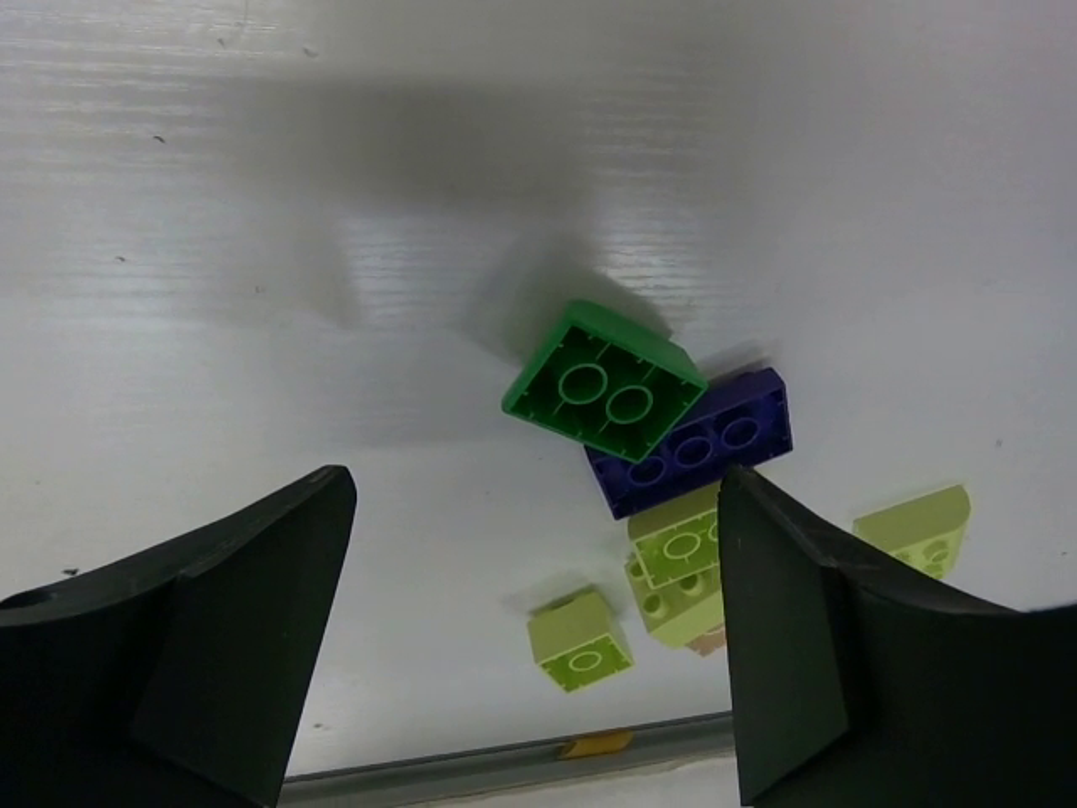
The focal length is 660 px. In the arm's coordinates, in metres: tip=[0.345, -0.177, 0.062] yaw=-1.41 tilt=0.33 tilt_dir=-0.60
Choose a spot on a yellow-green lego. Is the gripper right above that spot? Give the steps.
Yellow-green lego: pixel (578, 638)
Spot straight below the gripper: (479, 368)
Gap right in the image ≈ 0.030 m
Gap up in the image ≈ -0.116 m
Image right, in the arm's axes = (cos(yaw), sin(yaw)) = (cos(-1.41), sin(-1.41)) = (0.160, -0.987)
Image up, in the arm's axes = (-sin(yaw), cos(yaw)) = (0.987, 0.160)
Move = gap right × image right + gap up × image up = 0.030 × (0.160, -0.987) + (-0.116) × (0.987, 0.160) = (-0.110, -0.048) m
New position = tip + move = (0.345, -0.177) + (-0.110, -0.048) = (0.235, -0.225) m
Distance to move = √((-0.110)² + (-0.048)²) = 0.120 m
Lined up (within 0.02 m)? 0.120 ≥ 0.02, so no
